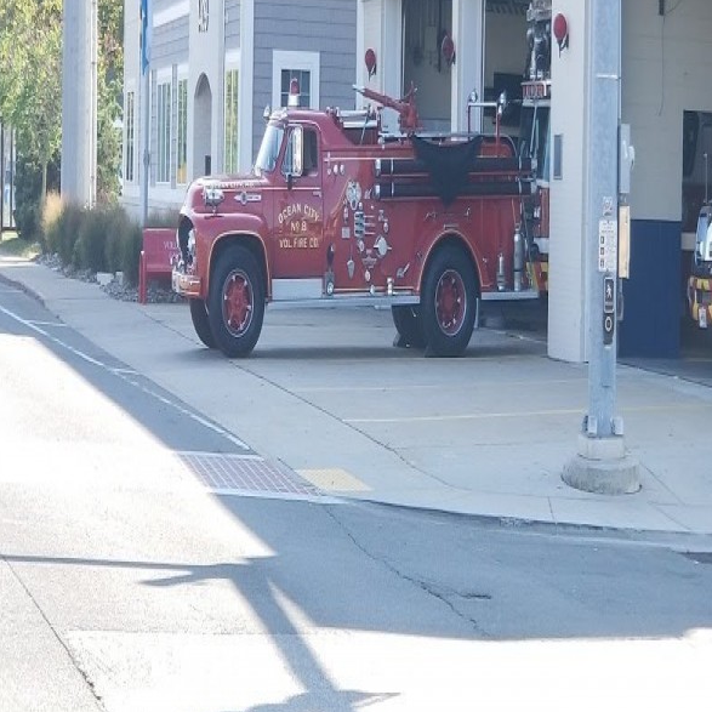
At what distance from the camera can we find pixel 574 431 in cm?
1628

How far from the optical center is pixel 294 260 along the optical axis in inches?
829

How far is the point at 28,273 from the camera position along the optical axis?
3578 centimetres

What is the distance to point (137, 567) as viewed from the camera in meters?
10.6

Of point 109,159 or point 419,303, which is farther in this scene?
point 109,159

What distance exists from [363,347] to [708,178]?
14.5 ft

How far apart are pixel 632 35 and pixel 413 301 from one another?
148 inches

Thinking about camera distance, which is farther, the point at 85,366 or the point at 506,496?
the point at 85,366

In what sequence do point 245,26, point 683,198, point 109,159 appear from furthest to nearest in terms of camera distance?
point 109,159 > point 245,26 > point 683,198

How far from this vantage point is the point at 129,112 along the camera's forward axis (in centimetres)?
3985

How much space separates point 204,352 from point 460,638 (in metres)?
12.8

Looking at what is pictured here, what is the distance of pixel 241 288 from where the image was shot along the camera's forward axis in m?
21.1

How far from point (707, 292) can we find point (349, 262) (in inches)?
158

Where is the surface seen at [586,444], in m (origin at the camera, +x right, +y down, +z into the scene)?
(1.64, 0.63, 13.99)

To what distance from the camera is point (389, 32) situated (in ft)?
90.8

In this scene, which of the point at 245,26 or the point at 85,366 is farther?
the point at 245,26

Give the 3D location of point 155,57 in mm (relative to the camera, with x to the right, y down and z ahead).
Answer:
(-3883, -5783, 37806)

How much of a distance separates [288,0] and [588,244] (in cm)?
1504

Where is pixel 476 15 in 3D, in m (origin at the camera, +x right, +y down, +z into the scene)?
(1.50, -4.25, 24.28)

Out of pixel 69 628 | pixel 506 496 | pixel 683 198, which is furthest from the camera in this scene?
pixel 683 198

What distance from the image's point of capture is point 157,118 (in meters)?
37.9

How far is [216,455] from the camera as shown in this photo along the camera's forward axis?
1508 cm

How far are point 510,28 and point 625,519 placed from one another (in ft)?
55.6
